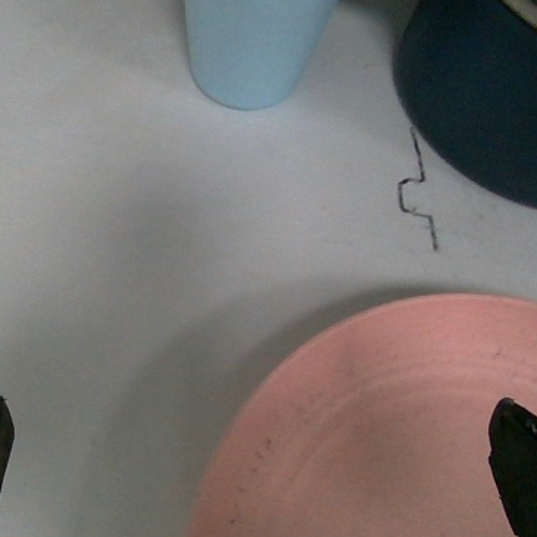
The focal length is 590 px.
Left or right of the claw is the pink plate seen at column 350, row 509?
Right
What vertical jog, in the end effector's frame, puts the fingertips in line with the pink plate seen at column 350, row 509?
Down: 11.4 cm
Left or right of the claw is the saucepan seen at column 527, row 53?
Right
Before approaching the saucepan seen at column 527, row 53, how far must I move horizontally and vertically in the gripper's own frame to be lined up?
Right: 12.6 cm, up: 3.2 cm
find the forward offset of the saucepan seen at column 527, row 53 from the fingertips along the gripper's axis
Around 16.5 cm
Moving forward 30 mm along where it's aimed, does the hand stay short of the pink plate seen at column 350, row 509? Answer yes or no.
Yes
